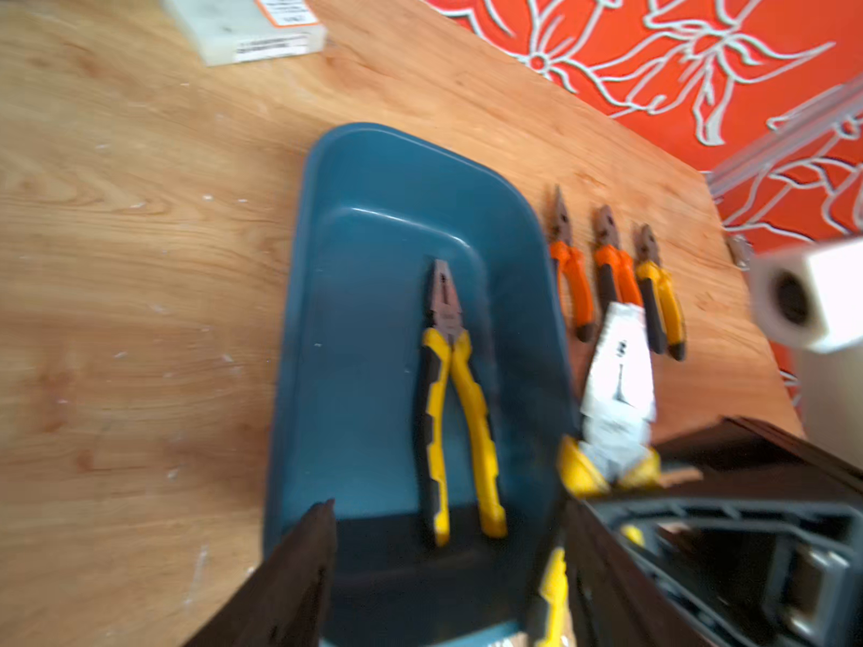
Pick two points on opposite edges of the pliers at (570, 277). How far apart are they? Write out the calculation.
Actual span: about 13.7 cm
Endpoints: (555, 203), (584, 341)
Apparent span = sqrt((584 - 555)^2 + (341 - 203)^2) = 141 px
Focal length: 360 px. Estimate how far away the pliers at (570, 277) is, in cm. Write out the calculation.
Depth = focal length * actual span / apparent span = 360 * 13.7 / 141 = 35.0 cm
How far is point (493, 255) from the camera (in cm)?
28.9
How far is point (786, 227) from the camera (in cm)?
64.2
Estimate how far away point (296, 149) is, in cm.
25.9
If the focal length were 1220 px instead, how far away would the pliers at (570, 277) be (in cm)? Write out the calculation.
Depth = focal length * actual span / apparent span = 1220 * 13.7 / 141 = 118.5 cm
